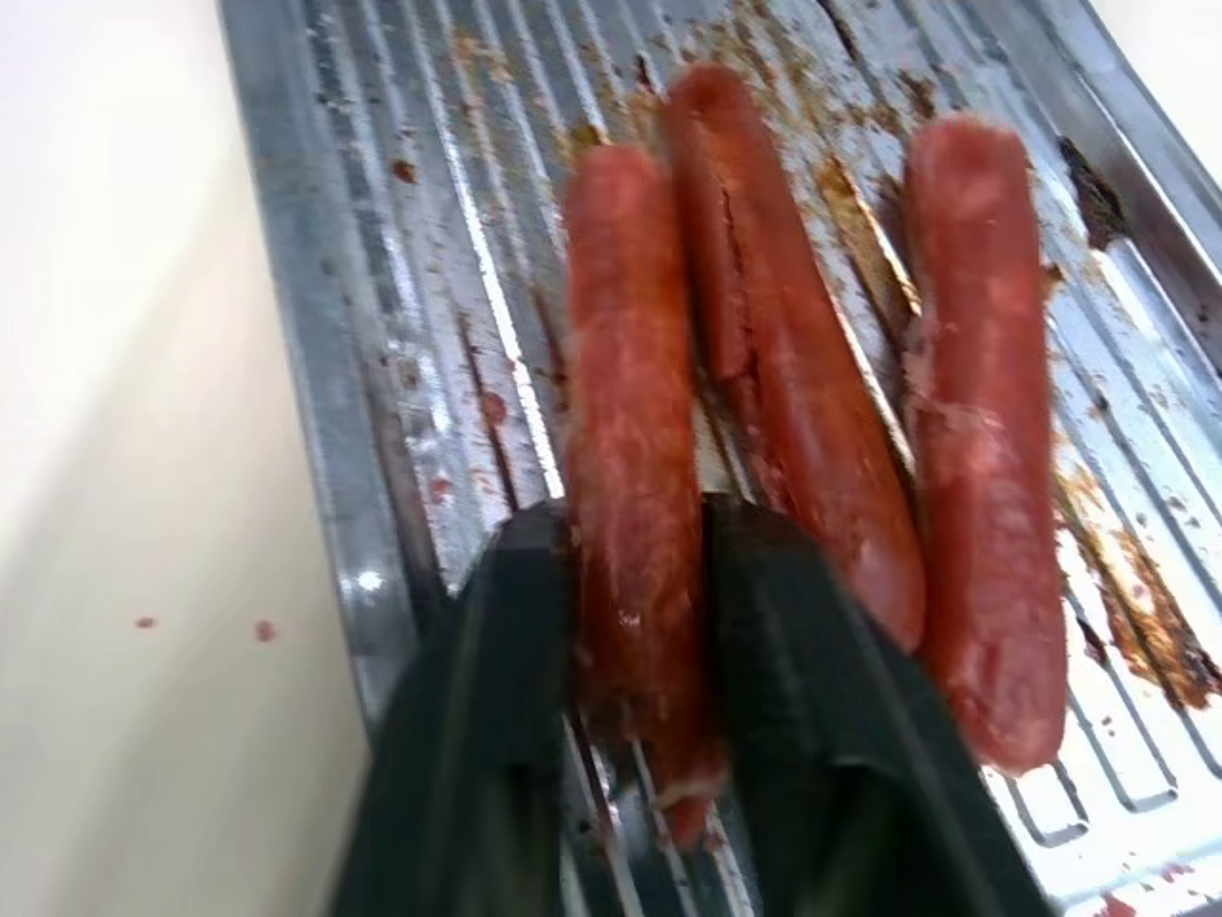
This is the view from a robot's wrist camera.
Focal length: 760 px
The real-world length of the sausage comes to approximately 0.087 metres.
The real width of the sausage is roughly 0.016 metres.
